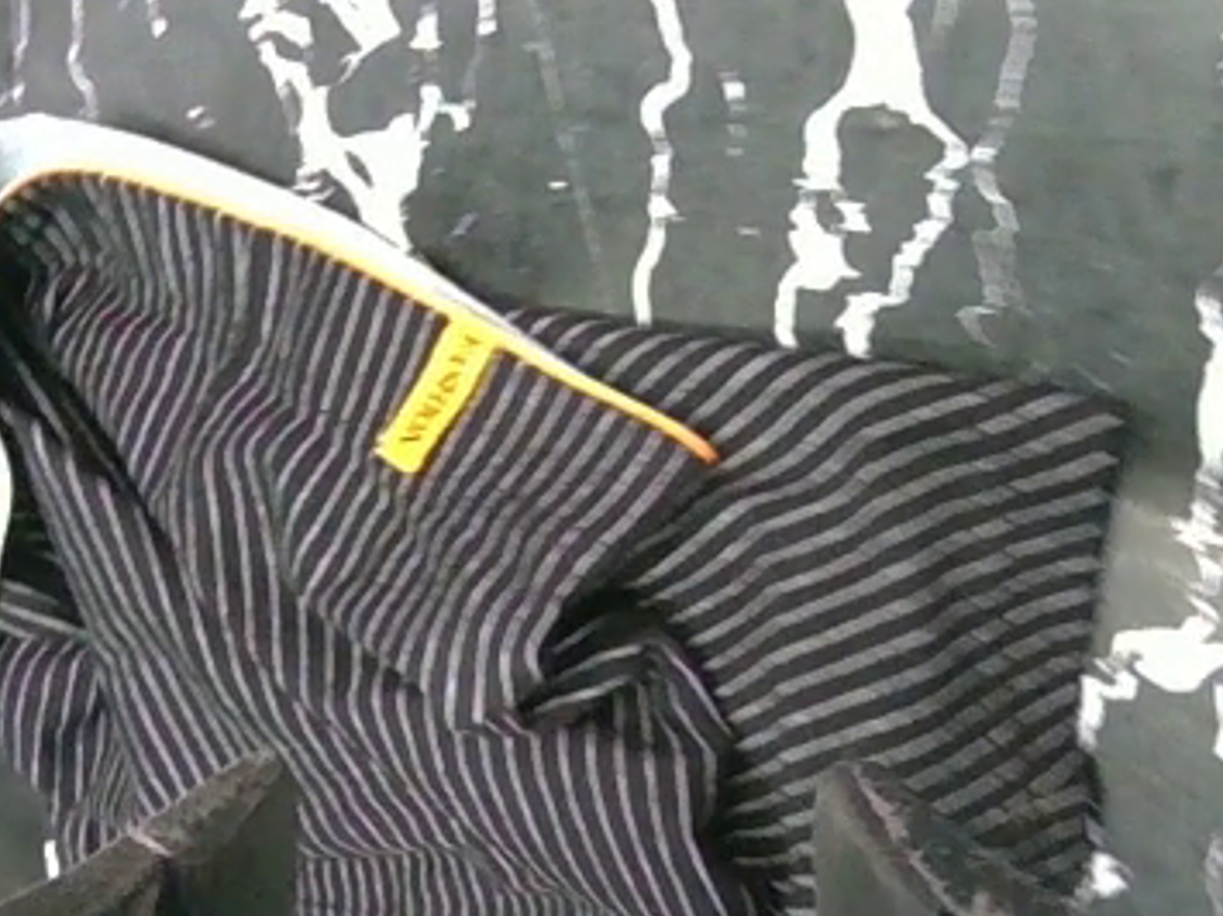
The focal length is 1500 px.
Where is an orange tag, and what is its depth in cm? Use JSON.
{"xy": [456, 370], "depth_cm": 26.0}
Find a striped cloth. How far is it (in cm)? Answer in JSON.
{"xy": [718, 569], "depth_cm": 25.6}
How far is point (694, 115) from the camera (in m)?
0.237
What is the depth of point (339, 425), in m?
0.276
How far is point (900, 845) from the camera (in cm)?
11.3
